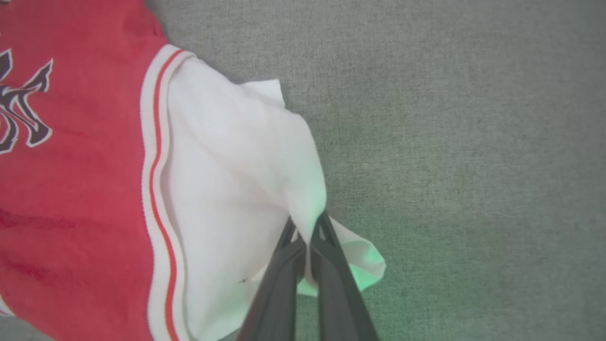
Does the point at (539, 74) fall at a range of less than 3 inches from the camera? Nope.
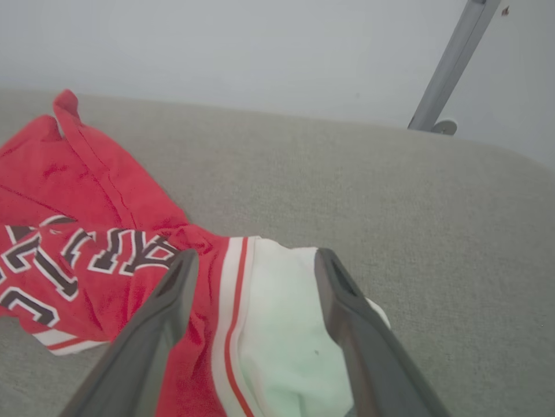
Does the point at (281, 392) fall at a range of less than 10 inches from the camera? Yep.
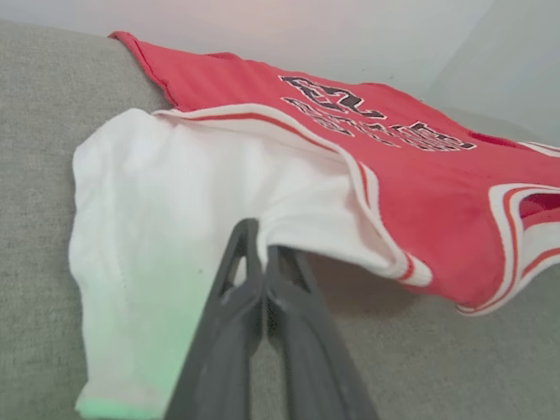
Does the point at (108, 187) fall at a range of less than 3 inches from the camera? Nope.
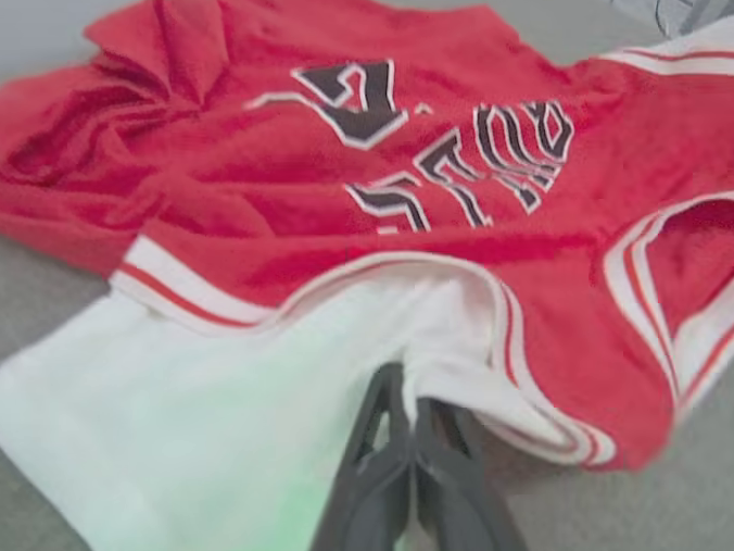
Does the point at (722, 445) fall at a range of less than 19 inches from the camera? Yep.
